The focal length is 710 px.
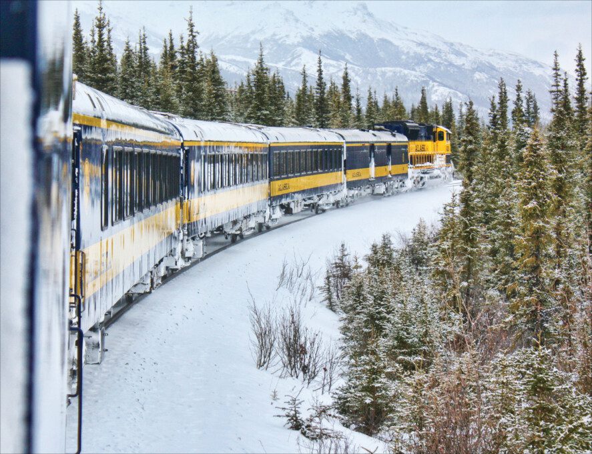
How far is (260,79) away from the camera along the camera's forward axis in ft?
208

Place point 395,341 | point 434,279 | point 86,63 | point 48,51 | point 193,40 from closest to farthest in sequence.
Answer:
point 48,51
point 395,341
point 434,279
point 86,63
point 193,40

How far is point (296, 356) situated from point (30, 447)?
11.7 metres

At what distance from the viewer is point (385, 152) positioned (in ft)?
147

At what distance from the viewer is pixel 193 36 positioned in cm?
7281

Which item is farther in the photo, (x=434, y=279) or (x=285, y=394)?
(x=434, y=279)

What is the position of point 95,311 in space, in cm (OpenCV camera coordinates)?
(-224, 95, 796)

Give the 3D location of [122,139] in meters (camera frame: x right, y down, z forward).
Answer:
(-2.32, -1.17, 9.55)

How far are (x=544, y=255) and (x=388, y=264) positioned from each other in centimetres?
558

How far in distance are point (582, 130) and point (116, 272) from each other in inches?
2757

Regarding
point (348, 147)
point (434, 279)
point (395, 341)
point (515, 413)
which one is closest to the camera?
point (515, 413)

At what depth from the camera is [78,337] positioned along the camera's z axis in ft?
6.81

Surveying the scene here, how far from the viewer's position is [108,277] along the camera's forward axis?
8.85m

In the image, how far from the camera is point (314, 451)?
27.0 feet

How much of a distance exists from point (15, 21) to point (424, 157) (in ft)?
191

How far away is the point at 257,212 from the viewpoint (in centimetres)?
2583

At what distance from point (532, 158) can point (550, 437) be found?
18.2 meters

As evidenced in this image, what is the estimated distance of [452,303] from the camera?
82.3 feet

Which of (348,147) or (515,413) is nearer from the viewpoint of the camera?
(515,413)

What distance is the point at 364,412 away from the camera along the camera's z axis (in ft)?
37.1

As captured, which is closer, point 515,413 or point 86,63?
point 515,413

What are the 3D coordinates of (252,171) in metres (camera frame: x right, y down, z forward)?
(-1.47, -1.87, 24.11)

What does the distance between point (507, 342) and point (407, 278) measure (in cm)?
382
